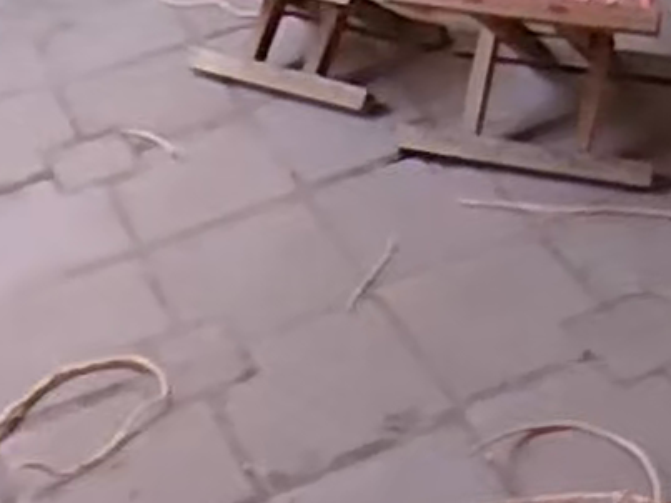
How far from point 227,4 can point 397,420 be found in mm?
917

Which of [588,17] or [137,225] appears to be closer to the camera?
[588,17]

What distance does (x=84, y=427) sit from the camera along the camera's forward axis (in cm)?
128.7

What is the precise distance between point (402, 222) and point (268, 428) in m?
0.363

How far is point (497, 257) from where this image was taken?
145.2 centimetres

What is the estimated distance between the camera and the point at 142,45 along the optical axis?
1.900m

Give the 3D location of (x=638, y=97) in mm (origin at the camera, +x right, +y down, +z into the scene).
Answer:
(405, -205, 1669)

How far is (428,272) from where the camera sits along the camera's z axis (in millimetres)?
1442

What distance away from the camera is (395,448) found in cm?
122.3

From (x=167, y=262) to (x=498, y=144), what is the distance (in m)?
0.428

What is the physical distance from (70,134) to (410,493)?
783mm

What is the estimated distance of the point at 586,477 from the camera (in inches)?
46.05

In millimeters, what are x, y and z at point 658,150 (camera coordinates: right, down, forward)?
(417, -129, 1611)

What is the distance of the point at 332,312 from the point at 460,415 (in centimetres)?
20.9

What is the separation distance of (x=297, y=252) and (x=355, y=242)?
6.8 cm

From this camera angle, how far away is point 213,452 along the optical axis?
1239 mm

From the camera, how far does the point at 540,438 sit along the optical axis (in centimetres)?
121.2

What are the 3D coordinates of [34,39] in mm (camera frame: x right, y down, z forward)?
(-443, -317, 1943)

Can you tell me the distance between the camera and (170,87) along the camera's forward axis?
1773 millimetres
